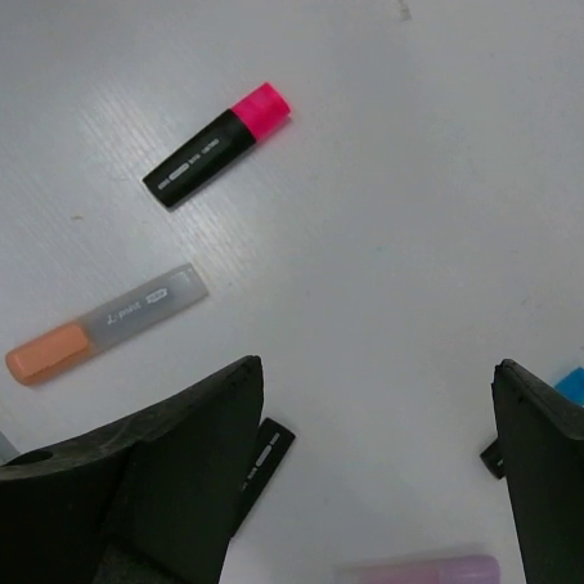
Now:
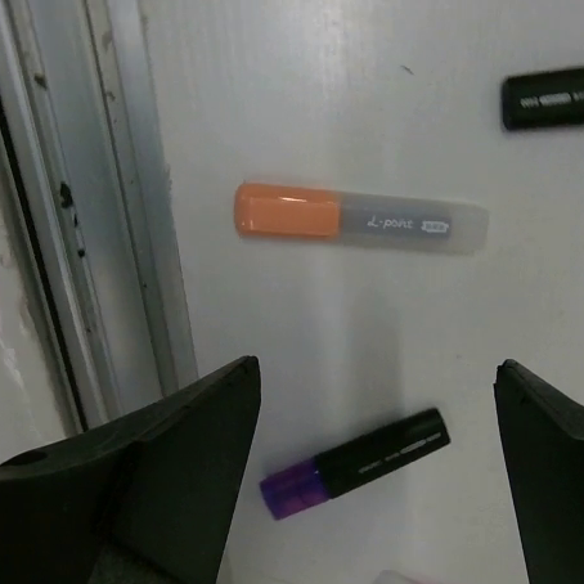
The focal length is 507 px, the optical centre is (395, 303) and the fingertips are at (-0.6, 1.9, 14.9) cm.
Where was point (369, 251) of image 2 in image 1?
[126, 344]
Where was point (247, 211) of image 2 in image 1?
[16, 365]
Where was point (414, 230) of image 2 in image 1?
[144, 307]
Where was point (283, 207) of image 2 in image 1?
[40, 347]
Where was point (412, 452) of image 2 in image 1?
[266, 460]
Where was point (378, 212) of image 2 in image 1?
[111, 311]
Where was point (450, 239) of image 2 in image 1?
[177, 298]
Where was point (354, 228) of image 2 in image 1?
[100, 333]
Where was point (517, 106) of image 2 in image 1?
[158, 191]
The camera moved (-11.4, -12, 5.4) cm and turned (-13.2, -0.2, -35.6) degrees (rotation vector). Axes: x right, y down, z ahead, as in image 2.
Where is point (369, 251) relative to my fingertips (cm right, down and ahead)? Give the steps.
Same point in image 1: (126, 344)
Lens distortion: small
Corrected for the turn = (126, 344) rotated by (13.2, 0.2, 35.6) degrees = (180, 62)
Shift in x = 180 - 369 = -189 px
Pixels from centre = 180 - 395 = -215 px
Depth = (focal length · move right - pixels from centre · move ahead) / shift = (507 · (-11.4) - (-215) · 5.4) / (-189) = (-5779.8 - (-1161)) / (-189) = -4618.8 / (-189) = 24.4 cm
Right of the camera = (x - centre x) · depth / focal length = (369 - 395) · 24.4 / 507 = -1.3 cm
Down from the camera = (y - centre y) · depth / focal length = (251 - 303) · 24.4 / 507 = -2.5 cm
Offset = (right, down, depth) - fingertips = (-1.3, -2.5, 24.4) - (-0.6, 1.9, 14.9) = (-0.7, -4.4, 9.5) cm
Between the fingers? no
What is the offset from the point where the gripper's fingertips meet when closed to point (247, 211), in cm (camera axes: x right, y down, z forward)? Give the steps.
Same point in image 1: (16, 365)
Lens distortion: small
Corrected for the turn = (16, 365) rotated by (13.2, 0.2, 35.6) degrees = (72, 11)
Shift in y = 11 - 211 = -200 px
Pixels from centre = 11 - 303 = -292 px
Depth = (focal length · move down - pixels from centre · move ahead) / shift = (507 · (-12) - (-292) · 5.4) / (-200) = (-6084 - (-1576.8)) / (-200) = -4507.2 / (-200) = 22.5 cm
Right of the camera = (x - centre x) · depth / focal length = (247 - 395) · 22.5 / 507 = -6.6 cm
Down from the camera = (y - centre y) · depth / focal length = (211 - 303) · 22.5 / 507 = -4.1 cm
Offset = (right, down, depth) - fingertips = (-6.6, -4.1, 22.5) - (-0.6, 1.9, 14.9) = (-6.0, -6.0, 7.6) cm
Between the fingers? no
